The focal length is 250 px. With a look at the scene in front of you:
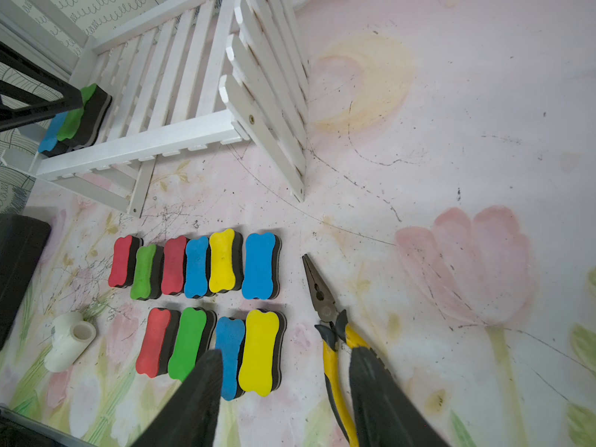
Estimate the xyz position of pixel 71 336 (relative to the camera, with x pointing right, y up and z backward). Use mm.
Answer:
(-309, -144, -324)

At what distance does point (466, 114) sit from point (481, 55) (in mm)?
74

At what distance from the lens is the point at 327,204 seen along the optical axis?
29.7 centimetres

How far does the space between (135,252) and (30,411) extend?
0.271 meters

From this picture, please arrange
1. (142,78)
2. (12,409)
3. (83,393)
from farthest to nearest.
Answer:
1. (12,409)
2. (83,393)
3. (142,78)

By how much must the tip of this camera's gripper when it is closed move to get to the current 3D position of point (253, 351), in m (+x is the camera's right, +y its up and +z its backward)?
(-0.041, -0.072, -0.157)

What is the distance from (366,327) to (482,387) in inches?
3.64

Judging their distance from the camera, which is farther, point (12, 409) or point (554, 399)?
point (12, 409)

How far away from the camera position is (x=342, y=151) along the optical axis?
313 millimetres

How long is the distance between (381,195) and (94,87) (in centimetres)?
34.2

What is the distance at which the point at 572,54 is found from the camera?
0.849 feet

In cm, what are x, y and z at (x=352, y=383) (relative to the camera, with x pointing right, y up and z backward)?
(2.0, -5.5, -9.4)

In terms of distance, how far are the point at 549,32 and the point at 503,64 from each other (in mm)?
49

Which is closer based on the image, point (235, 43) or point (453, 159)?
point (235, 43)

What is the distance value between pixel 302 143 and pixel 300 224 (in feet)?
0.308

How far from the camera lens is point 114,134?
25.8 cm

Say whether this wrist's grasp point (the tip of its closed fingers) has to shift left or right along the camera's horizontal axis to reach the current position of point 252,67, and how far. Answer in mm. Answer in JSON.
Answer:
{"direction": "left", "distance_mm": 31}

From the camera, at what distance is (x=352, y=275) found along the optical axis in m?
0.264

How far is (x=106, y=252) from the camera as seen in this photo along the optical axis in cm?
40.5

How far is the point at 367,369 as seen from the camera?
3.21 inches

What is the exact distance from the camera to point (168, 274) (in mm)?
323

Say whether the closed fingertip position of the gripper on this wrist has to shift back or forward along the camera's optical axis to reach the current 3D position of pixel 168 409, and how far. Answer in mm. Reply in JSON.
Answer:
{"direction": "back", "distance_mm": 30}

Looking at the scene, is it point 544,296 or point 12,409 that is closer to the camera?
point 544,296

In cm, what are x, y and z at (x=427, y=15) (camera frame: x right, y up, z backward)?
(16.8, 25.2, -33.2)

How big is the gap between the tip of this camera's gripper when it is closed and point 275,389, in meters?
0.187

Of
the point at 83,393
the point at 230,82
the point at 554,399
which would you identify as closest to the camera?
the point at 230,82

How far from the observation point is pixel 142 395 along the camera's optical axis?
30.4cm
